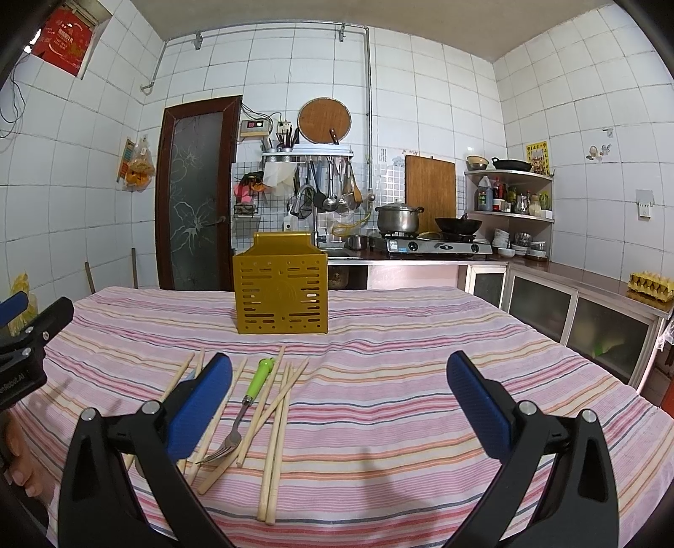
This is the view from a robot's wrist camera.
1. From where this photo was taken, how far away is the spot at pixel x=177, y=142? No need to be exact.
Around 148 centimeters.
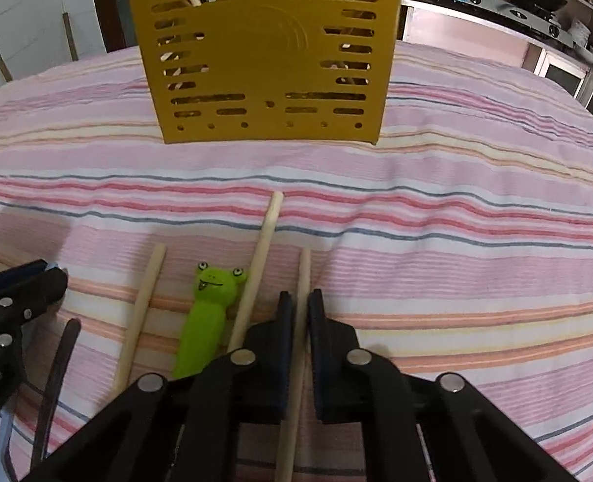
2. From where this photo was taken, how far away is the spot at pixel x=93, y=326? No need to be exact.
Around 12 centimeters.
